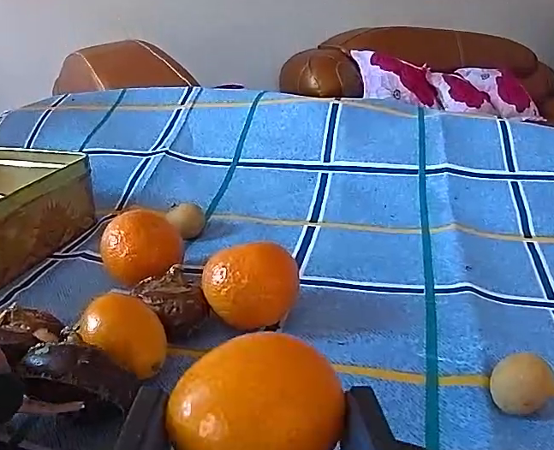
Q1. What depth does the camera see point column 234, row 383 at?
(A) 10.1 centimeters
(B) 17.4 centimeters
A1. A

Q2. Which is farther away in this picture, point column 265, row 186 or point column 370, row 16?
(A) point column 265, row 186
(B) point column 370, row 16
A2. B

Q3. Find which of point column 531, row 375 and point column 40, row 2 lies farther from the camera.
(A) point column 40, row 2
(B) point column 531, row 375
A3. A

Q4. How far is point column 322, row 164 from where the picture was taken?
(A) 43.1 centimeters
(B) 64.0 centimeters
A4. A

